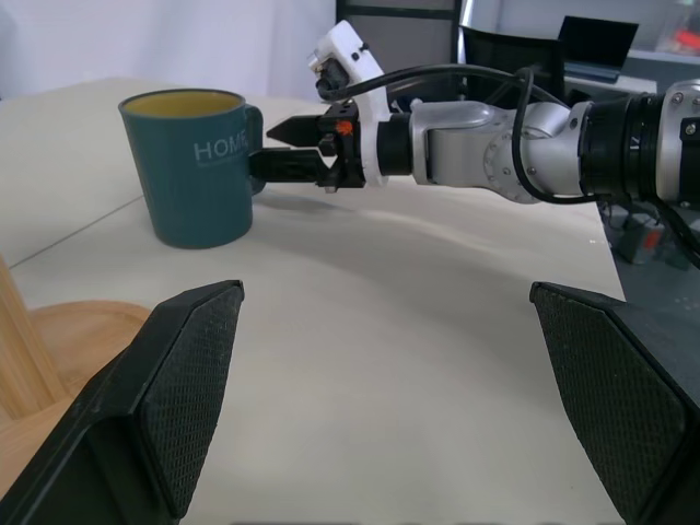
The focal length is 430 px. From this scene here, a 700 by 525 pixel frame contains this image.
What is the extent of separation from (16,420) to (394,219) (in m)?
0.274

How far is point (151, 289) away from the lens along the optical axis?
275 mm

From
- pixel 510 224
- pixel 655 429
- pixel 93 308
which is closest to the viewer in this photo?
pixel 655 429

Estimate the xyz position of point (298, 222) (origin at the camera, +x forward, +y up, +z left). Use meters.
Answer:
(0.352, 0.033, 0.042)

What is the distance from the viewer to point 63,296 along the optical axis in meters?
0.266

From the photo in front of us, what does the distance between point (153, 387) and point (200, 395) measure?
0.016m

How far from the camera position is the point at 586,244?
34.7 centimetres

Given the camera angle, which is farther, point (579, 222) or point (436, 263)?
point (579, 222)

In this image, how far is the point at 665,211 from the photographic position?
25.7 centimetres

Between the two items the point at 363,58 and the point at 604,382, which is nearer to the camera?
the point at 604,382

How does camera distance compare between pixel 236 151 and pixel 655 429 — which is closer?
pixel 655 429

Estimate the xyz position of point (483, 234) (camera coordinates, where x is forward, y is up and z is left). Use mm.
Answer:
(348, 23, -108)

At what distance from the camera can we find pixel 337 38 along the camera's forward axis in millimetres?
293

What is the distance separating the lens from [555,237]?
1.157 ft

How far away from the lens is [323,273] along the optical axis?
0.966ft

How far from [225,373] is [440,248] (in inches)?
10.11

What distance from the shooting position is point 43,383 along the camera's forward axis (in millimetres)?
182

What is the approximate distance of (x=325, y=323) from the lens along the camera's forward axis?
0.255 metres

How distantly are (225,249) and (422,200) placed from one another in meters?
0.182

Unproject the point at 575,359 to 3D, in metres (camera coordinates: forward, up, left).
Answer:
(0.083, -0.019, -0.044)

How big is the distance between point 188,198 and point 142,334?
0.244 meters

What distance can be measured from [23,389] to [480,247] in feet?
0.946

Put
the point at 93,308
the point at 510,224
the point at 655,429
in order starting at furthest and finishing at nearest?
the point at 510,224
the point at 93,308
the point at 655,429
